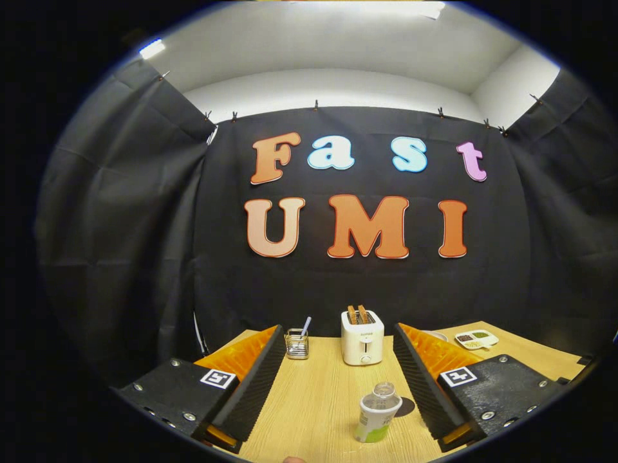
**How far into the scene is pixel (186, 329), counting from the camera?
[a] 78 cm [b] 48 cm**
a

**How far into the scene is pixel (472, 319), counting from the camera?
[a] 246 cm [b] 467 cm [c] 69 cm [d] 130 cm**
c

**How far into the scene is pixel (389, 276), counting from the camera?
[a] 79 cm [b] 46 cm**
a

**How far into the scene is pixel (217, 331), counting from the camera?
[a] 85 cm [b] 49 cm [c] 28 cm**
a

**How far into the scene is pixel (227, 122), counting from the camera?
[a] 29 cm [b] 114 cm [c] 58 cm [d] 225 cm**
b

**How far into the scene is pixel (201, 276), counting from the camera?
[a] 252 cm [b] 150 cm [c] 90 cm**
c

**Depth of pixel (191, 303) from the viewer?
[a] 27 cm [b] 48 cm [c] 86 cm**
c

